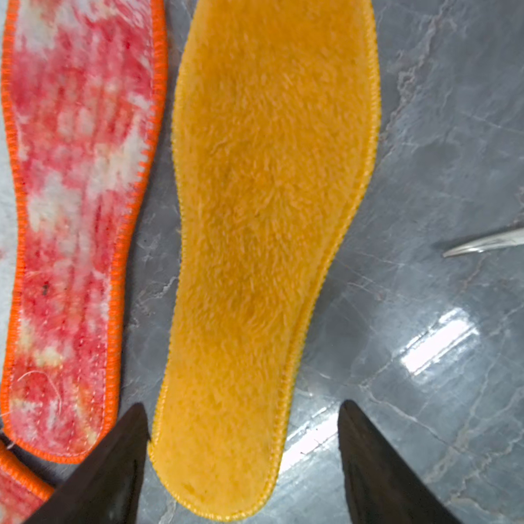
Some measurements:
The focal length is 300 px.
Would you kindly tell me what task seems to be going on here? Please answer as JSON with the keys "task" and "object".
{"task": "picking up or placing an insole", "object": "insole"}

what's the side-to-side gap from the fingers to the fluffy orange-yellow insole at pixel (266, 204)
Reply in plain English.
To line the gripper up with the fluffy orange-yellow insole at pixel (266, 204), it needs to move 10 mm right.

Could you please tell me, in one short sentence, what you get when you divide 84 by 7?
Dividing 84 by 7 gives 12.

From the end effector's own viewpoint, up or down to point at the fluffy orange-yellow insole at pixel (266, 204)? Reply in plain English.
As shown by the wrist cam, the gripper reaches the fluffy orange-yellow insole at pixel (266, 204) in aim by moving up.

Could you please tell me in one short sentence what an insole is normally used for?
An insole is normally placed inside a shoe to add comfort, warmth or support for the foot.

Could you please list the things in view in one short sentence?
There are a fluffy orange-yellow insole, red and white patterned insoles with orange edging, a pointed metal tip, two dark gripper fingers and a grey marbled surface.

